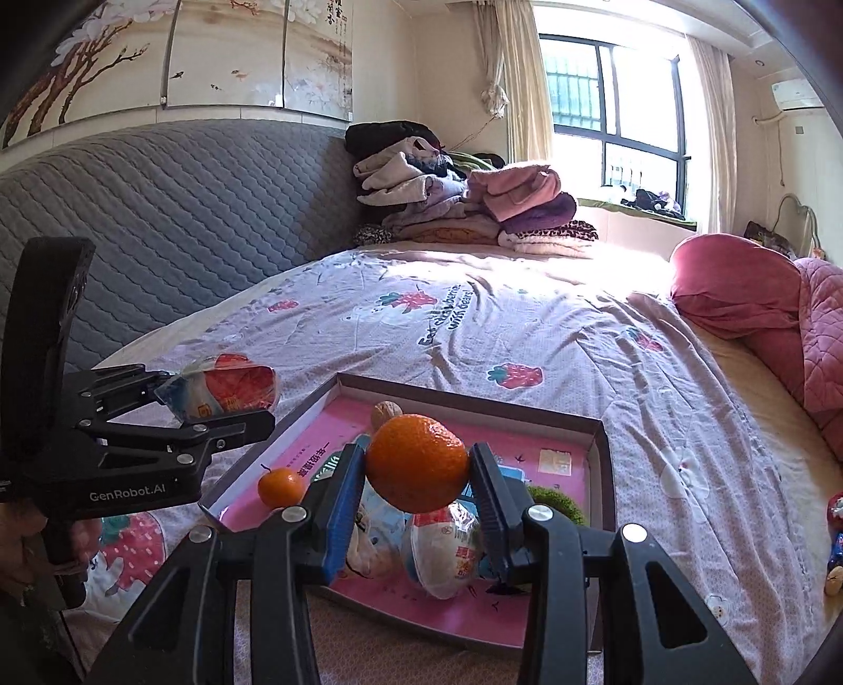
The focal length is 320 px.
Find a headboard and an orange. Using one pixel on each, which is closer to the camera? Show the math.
Headboard: pixel (191, 212), depth ≈ 63.0 cm
Orange: pixel (417, 462), depth ≈ 10.5 cm
Depths: 10.5 < 63.0
Closer to the camera: orange
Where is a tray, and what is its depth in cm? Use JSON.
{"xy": [557, 450], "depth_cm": 29.0}
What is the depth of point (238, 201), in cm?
77.0
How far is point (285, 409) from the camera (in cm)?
36.2
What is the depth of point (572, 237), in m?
1.031
